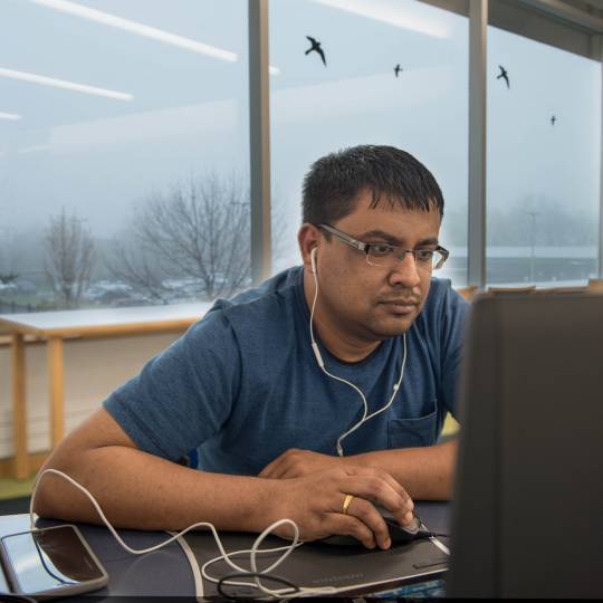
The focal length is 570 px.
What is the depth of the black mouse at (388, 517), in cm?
75.2
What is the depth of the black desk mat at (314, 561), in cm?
70.4
